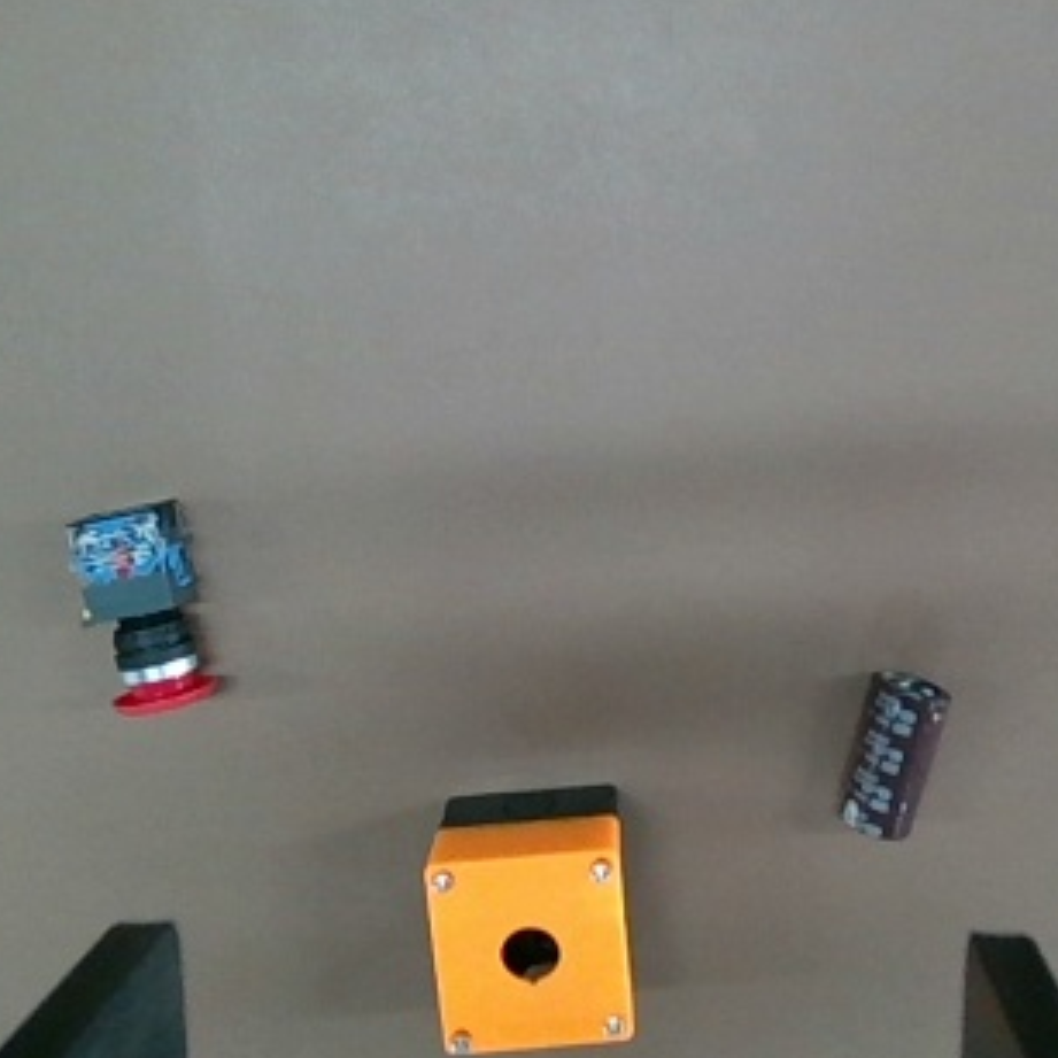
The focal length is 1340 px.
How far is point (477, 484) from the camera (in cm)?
52.8
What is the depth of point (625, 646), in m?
0.543
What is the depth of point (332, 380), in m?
0.518
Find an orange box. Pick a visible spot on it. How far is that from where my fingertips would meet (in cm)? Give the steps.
Where the fingertips would meet: at (585, 966), depth ≈ 16.4 cm
Orange box: at (522, 887), depth ≈ 49.7 cm
Ahead = object depth − fingertip depth = 49.7 − 16.4 = 33.3 cm
Right of the fingertips ≈ -4.6 cm
Down from the fingertips ≈ 9.2 cm
Total distance = √(ahead² + right² + down²) = √(33.3² + (-4.6)² + 9.2²) = 34.9 cm
